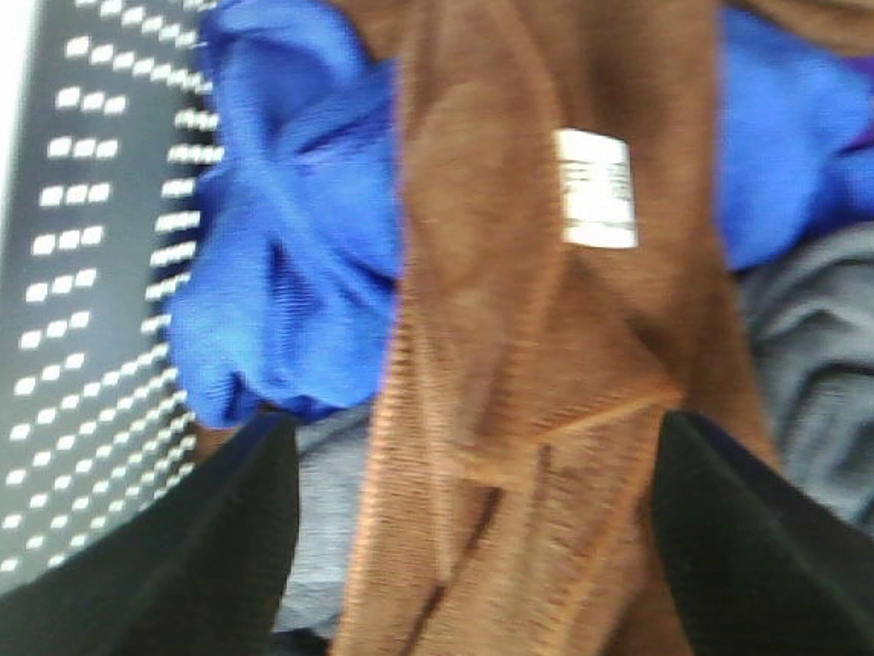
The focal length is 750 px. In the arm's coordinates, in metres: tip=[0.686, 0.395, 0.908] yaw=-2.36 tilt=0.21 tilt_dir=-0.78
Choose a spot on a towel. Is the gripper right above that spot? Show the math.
Towel: at (507, 334)
Where the gripper would land: (471, 408)
Error right in the picture ≈ 0.007 m
Error up in the picture ≈ 0.014 m
Picture right, in the arm's axes = (cos(yaw), sin(yaw)) = (cos(-2.36), sin(-2.36)) = (-0.710, -0.704)
Picture up, in the arm's axes = (-sin(yaw), cos(yaw)) = (0.704, -0.710)
Move = error right × picture right + error up × picture up = 0.007 × (-0.710, -0.704) + 0.014 × (0.704, -0.710) = (0.005, -0.015) m
Goal = tip + move = (0.686, 0.395) + (0.005, -0.015) = (0.691, 0.380) m
Length of the move = √(0.005² + (-0.015)²) = 0.016 m
Lined up (within 0.02 m)? 0.016 < 0.02, so yes
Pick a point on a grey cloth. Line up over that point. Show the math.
Grey cloth: at (859, 351)
Where the gripper would land: (471, 408)
Error right in the picture ≈ 0.117 m
Error up in the picture ≈ -0.006 m, ignoring height (the point only appears above the landing spot because of the viewpoint)
Picture right, in the arm's axes = (cos(yaw), sin(yaw)) = (cos(-2.36), sin(-2.36)) = (-0.710, -0.704)
Picture up, in the arm's axes = (-sin(yaw), cos(yaw)) = (0.704, -0.710)
Move = error right × picture right + error up × picture up = 0.117 × (-0.710, -0.704) + (-0.006) × (0.704, -0.710) = (-0.087, -0.078) m
Goal = tip + move = (0.686, 0.395) + (-0.087, -0.078) = (0.599, 0.317) m
Length of the move = √((-0.087)² + (-0.078)²) = 0.117 m
Lined up before the move (within 0.02 m)? 0.117 ≥ 0.02, so no
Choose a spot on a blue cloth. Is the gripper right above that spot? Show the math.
Blue cloth: at (287, 275)
Where the gripper would land: (471, 408)
Error right in the picture ≈ -0.052 m
Error up in the picture ≈ 0.014 m
Picture right, in the arm's axes = (cos(yaw), sin(yaw)) = (cos(-2.36), sin(-2.36)) = (-0.710, -0.704)
Picture up, in the arm's axes = (-sin(yaw), cos(yaw)) = (0.704, -0.710)
Move = error right × picture right + error up × picture up = -0.052 × (-0.710, -0.704) + 0.014 × (0.704, -0.710) = (0.047, 0.027) m
Goal = tip + move = (0.686, 0.395) + (0.047, 0.027) = (0.733, 0.422) m
Length of the move = √(0.047² + 0.027²) = 0.054 m
Lined up (within 0.02 m)? 0.054 ≥ 0.02, so no
